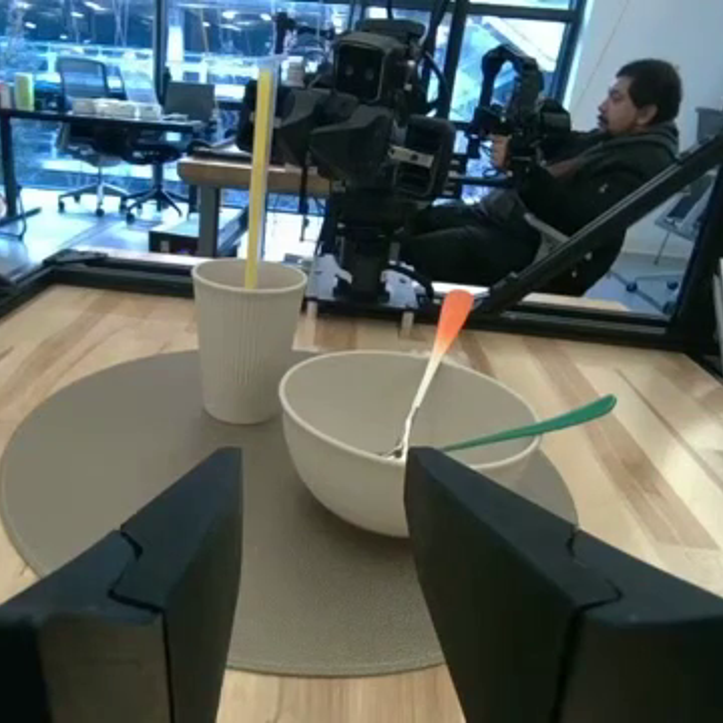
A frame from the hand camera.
need width of the white cup @ 250,318
Report lengths in millimeters.
Answer:
67 millimeters
Distance of the green utensil @ 589,412 relative to the bowl @ 348,390? Report lengths in millimeters.
Answer:
154 millimeters
The white cup @ 250,318 or the green utensil @ 589,412, farther from camera?
Answer:
The white cup
